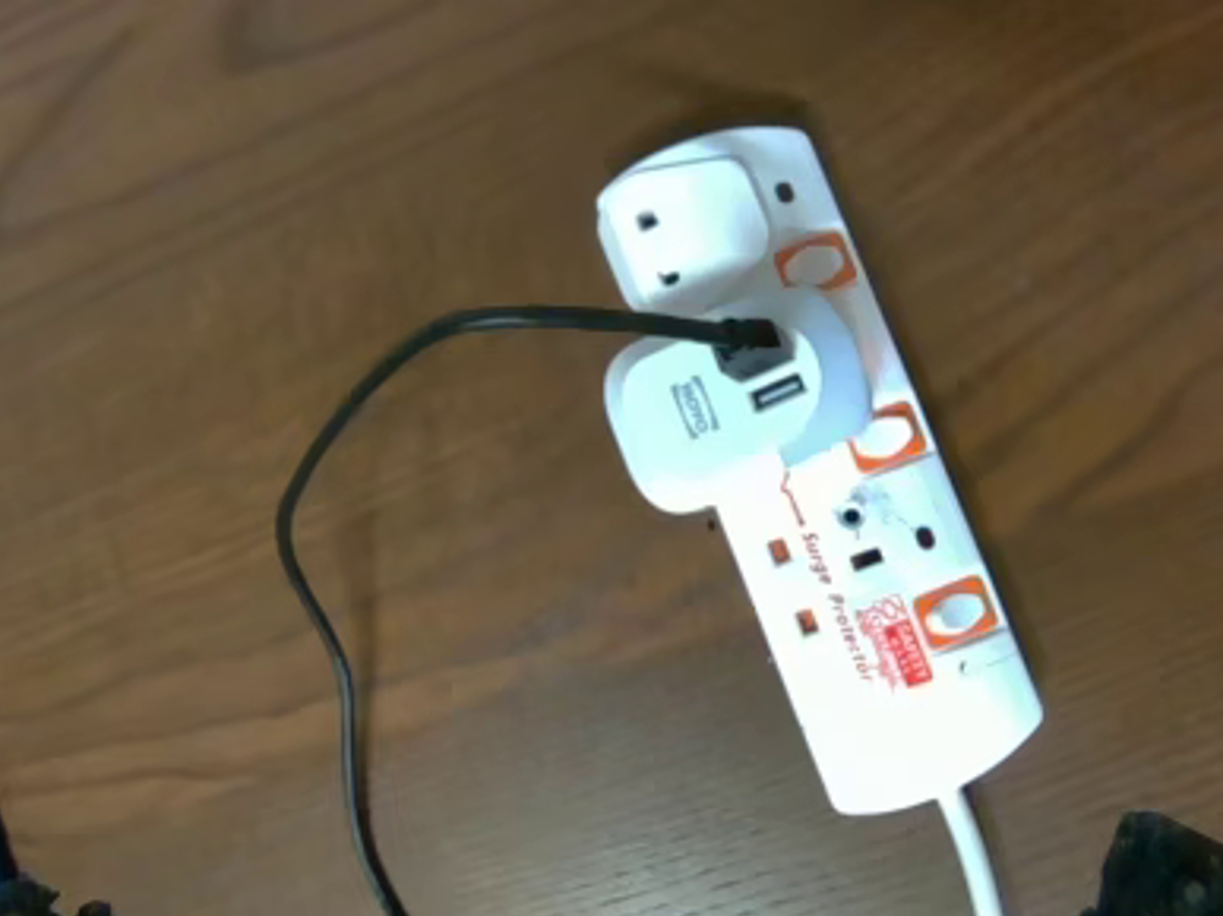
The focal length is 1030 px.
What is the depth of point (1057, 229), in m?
0.303
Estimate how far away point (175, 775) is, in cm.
39.5
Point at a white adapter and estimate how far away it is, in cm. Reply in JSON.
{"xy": [794, 446], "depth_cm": 27.2}
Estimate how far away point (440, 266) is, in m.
0.357
